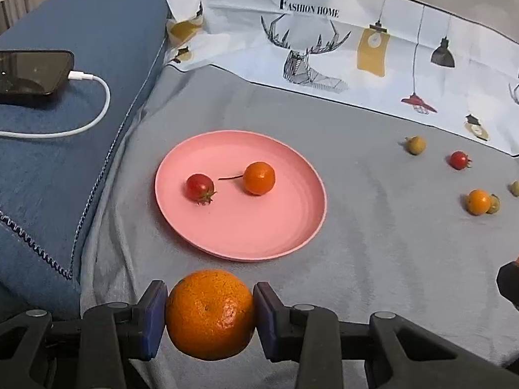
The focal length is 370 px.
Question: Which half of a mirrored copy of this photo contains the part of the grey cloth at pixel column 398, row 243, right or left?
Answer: left

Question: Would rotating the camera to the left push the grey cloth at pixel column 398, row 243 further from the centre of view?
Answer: yes

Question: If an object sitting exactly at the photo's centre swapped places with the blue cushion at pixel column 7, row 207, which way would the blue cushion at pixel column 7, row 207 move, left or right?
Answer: right

